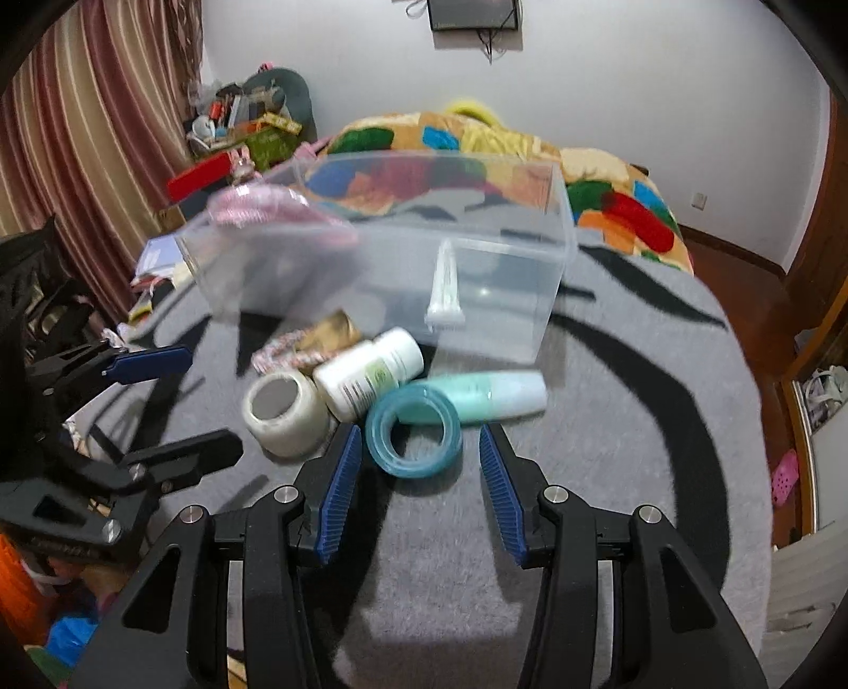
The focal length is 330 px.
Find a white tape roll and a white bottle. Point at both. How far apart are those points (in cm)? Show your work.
White tape roll: at (284, 412), depth ≈ 13.7 cm
White bottle: at (369, 369), depth ≈ 14.6 cm
Gap across the image ≈ 4.3 cm
Depth gap = 14.6 − 13.7 = 0.9 cm
Straight-line distance = √(gap across the image² + depth gap²) = √(4.3² + 0.9²) = 4.4 cm
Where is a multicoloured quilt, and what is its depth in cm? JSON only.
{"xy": [614, 199], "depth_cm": 50.2}
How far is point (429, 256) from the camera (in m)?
0.146
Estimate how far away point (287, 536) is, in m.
0.064
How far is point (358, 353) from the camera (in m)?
0.150
